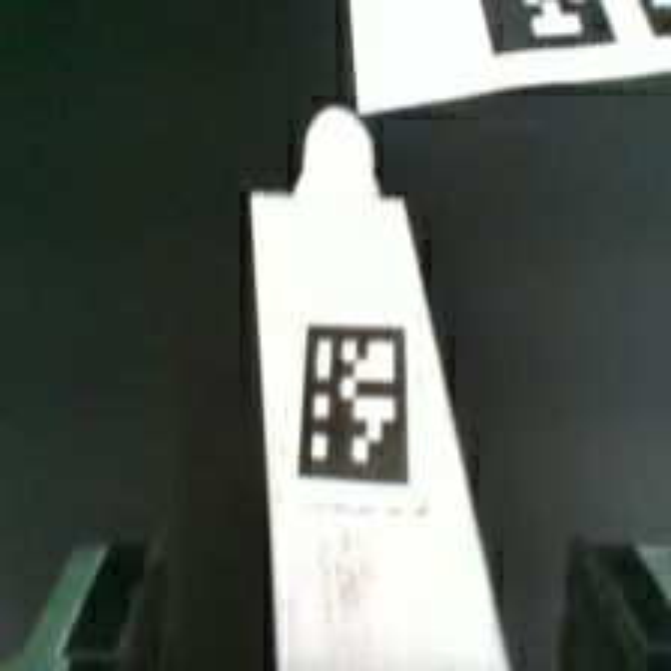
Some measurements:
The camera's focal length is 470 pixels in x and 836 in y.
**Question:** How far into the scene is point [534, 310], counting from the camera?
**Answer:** Approximately 13.9 cm.

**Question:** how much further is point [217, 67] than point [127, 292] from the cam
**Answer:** Approximately 3.8 cm.

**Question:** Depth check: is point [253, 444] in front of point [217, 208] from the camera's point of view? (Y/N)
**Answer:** Y.

